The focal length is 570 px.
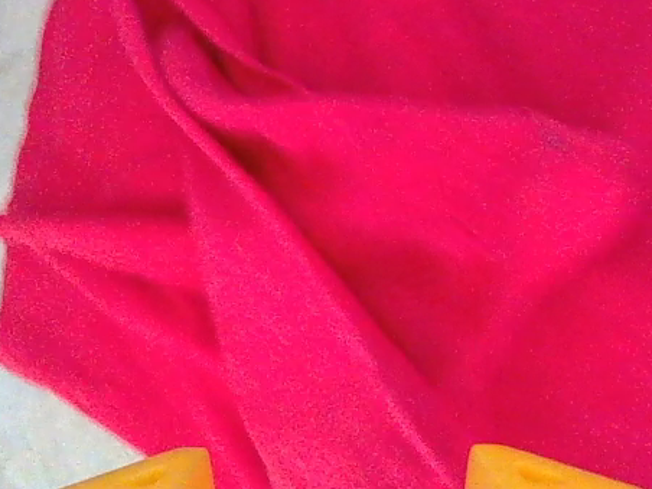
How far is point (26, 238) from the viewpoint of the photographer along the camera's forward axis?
0.21 meters

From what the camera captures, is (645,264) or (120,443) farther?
(120,443)

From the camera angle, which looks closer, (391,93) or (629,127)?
(629,127)

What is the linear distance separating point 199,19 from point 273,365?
0.336 ft

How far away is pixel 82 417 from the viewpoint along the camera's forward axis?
0.790ft

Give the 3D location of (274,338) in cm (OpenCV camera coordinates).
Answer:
(-1.5, 2.8, 16.6)

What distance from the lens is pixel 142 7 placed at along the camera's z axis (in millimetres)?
180

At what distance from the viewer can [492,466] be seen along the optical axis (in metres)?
0.08

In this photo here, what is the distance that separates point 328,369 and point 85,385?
0.12m

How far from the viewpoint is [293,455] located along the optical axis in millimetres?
167

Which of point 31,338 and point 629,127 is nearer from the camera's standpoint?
point 629,127

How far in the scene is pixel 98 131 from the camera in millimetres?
208

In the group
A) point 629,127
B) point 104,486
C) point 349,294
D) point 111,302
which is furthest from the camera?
point 111,302

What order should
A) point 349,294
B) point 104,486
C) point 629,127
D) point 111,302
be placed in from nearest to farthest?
1. point 104,486
2. point 629,127
3. point 349,294
4. point 111,302

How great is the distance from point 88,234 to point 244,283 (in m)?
0.07

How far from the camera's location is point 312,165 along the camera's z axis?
0.16 meters

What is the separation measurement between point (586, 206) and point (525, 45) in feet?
0.15

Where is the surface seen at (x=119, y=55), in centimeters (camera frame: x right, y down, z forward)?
(-7.3, -6.7, 20.2)

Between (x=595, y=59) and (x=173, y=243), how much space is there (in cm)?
13.5

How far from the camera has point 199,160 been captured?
178mm

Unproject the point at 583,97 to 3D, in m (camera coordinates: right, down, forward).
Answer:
(0.065, -0.037, 0.142)

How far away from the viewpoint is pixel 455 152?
14.8 cm

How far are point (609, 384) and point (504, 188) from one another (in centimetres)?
6.0
